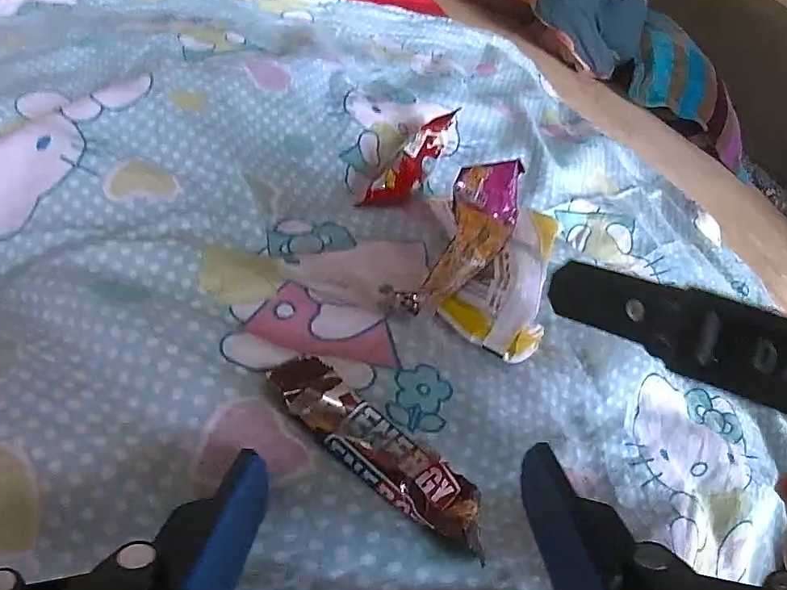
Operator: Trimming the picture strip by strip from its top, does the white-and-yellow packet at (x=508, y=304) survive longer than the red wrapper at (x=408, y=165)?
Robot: Yes.
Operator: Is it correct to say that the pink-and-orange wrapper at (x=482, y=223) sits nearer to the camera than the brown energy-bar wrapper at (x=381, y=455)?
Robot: No.
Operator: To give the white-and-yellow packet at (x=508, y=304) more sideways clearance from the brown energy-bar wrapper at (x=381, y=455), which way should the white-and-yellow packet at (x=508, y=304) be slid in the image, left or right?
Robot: Right.
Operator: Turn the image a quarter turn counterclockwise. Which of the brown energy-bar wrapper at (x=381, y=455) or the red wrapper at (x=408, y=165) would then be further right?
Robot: The brown energy-bar wrapper.
